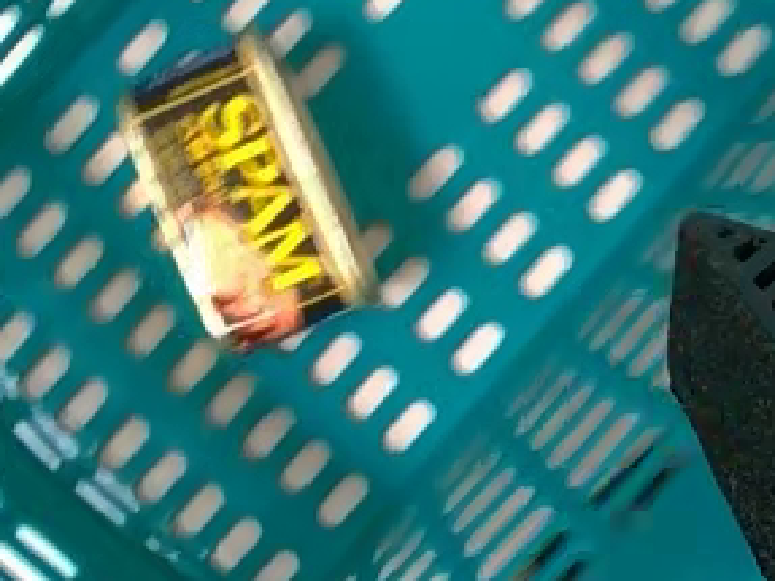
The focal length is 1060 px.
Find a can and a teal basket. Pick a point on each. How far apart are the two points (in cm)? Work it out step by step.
Can: at (252, 187), depth ≈ 32.7 cm
Teal basket: at (587, 414), depth ≈ 30.3 cm
Gap across the image ≈ 11.9 cm
Depth gap = 32.7 - 30.3 = 2.4 cm
Total distance = √(gap across the image² + depth gap²) = √(11.9² + 2.4²) = 12.1 cm
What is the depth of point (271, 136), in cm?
32.7
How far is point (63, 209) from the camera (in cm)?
38.3
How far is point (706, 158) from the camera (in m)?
0.380
